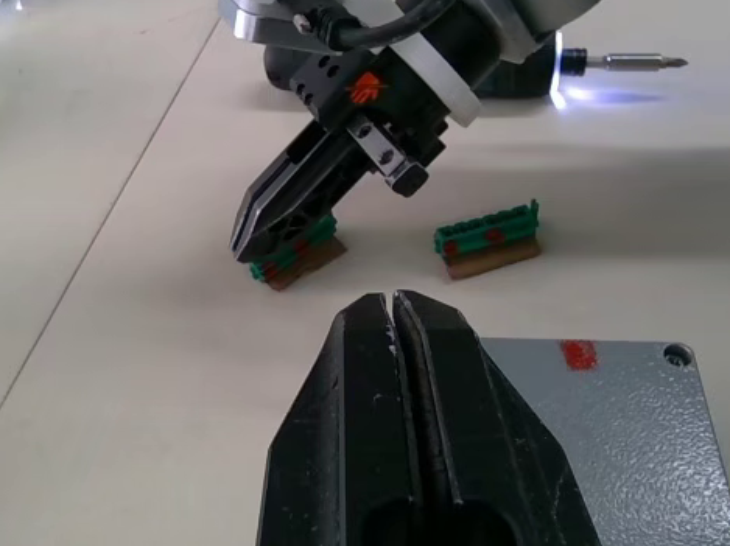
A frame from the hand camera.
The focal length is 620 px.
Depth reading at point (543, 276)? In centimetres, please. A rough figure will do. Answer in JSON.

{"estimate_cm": 27}

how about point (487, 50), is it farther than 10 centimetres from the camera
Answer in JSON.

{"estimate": true}

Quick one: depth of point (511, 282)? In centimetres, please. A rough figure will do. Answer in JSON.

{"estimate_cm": 27}

